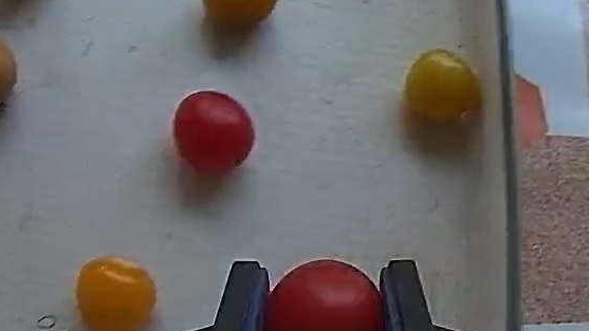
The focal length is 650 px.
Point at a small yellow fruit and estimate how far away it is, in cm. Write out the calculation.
Pixel: (444, 89)
Endpoints: (404, 86), (480, 86)
Size in pixels = 480 − 404 = 76 px
Actual size ≈ 2.3 cm
Depth = focal length × actual size / size in pixels = 650 × 2.3 / 76 = 19.7 cm
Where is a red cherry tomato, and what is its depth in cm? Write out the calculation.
Pixel: (209, 127)
Endpoints: (200, 91), (226, 171)
Size in pixels = √((226 − 200)² + (171 − 91)²) = 84 px
Actual size ≈ 2.3 cm
Depth = focal length × actual size / size in pixels = 650 × 2.3 / 84 = 17.8 cm
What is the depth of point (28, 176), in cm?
18.1
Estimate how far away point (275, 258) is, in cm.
18.3
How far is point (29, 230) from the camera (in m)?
0.175
